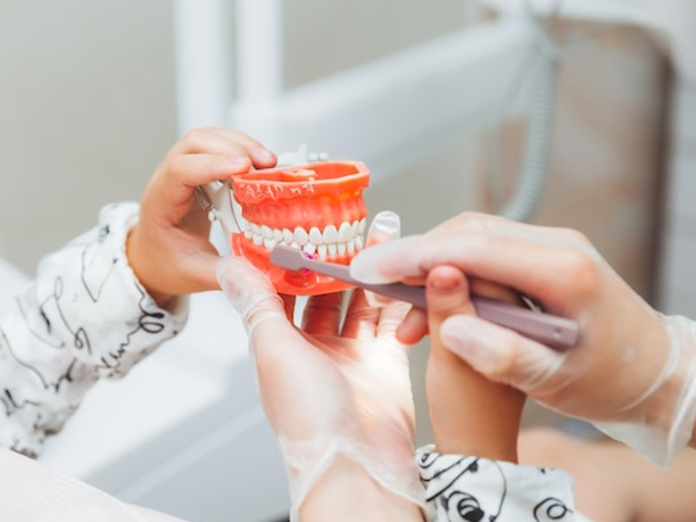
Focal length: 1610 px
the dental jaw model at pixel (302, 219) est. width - 6.8cm
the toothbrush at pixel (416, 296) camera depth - 75.1cm
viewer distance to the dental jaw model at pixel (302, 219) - 81.3cm
